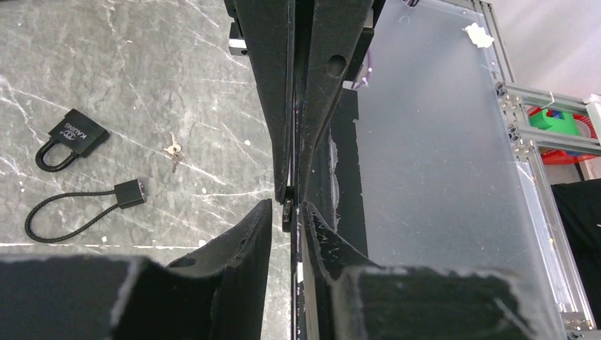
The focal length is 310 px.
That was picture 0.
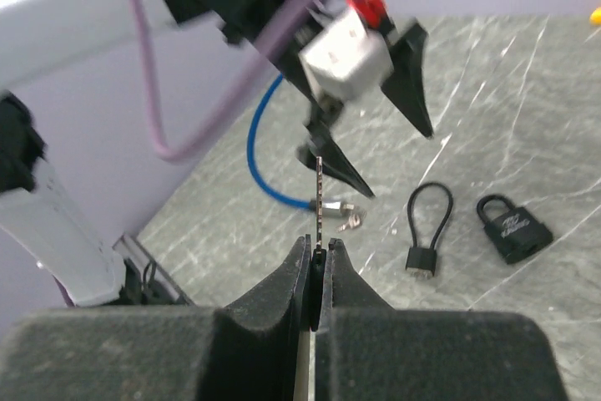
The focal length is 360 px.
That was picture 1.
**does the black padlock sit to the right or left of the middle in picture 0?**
Left.

